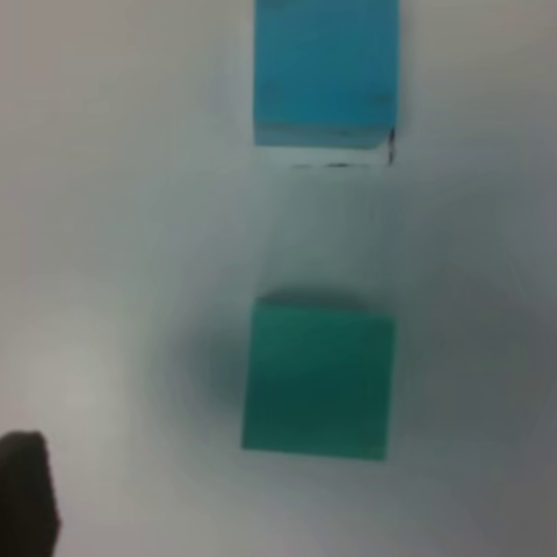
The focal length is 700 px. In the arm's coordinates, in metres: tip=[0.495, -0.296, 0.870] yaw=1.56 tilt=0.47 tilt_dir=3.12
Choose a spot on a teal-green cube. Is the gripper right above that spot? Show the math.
Teal-green cube: at (318, 381)
Going straight down, the gripper lands at: (283, 406)
Offset right in the image ~ 0.010 m
Offset up in the image ~ 0.006 m
Image right, in the arm's axes = (cos(yaw), sin(yaw)) = (cos(1.56), sin(1.56)) = (0.011, 1.000)
Image up, in the arm's axes = (-sin(yaw), cos(yaw)) = (-1.000, 0.011)
Move = offset right * image right + offset up * image up = 0.010 * (0.011, 1.000) + 0.006 * (-1.000, 0.011) = (-0.006, 0.010) m
New position = tip + move = (0.495, -0.296) + (-0.006, 0.010) = (0.489, -0.286) m
Length of the move = sqrt((-0.006)**2 + 0.010**2) = 0.012 m
Lined up (within 0.02 m)? 0.012 < 0.02, so yes
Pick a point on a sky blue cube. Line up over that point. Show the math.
Sky blue cube: at (326, 70)
Going straight down, the gripper lands at: (283, 406)
Offset right in the image ~ 0.012 m
Offset up in the image ~ 0.092 m
Image right, in the arm's axes = (cos(yaw), sin(yaw)) = (cos(1.56), sin(1.56)) = (0.011, 1.000)
Image up, in the arm's axes = (-sin(yaw), cos(yaw)) = (-1.000, 0.011)
Move = offset right * image right + offset up * image up = 0.012 * (0.011, 1.000) + 0.092 * (-1.000, 0.011) = (-0.092, 0.013) m
New position = tip + move = (0.495, -0.296) + (-0.092, 0.013) = (0.403, -0.283) m
Length of the move = sqrt((-0.092)**2 + 0.013**2) = 0.093 m
Lined up already (within 0.02 m)? 0.093 >= 0.02, so no
